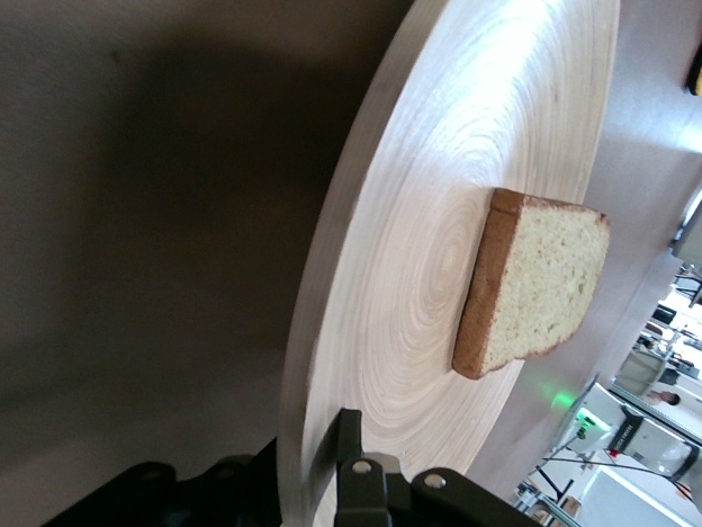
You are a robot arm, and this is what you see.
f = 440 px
Point to the plate.
=> (415, 278)
Which object lies further away from the lens, the bread or the spot at pixel (162, 280)?
=> The bread.
